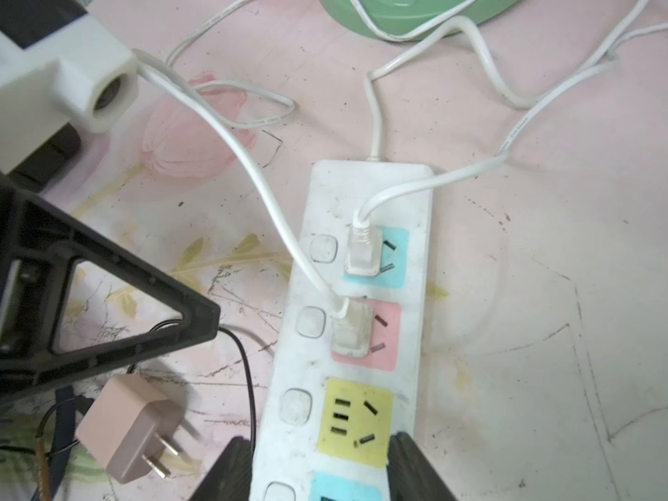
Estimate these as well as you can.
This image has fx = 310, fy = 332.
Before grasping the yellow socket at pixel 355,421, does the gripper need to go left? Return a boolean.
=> False
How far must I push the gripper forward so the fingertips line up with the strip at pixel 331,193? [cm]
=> 14.0 centimetres
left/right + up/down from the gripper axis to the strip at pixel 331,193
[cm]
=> Right by 0.9 centimetres / up by 4.2 centimetres
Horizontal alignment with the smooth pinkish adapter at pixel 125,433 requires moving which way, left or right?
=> Left
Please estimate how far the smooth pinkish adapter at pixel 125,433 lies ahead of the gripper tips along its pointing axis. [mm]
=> 60 millimetres
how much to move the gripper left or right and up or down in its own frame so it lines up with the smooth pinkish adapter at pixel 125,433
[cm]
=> Left by 11.1 centimetres / down by 7.0 centimetres
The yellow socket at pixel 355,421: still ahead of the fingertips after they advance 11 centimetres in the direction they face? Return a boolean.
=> False
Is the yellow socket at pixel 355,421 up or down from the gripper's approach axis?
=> Down
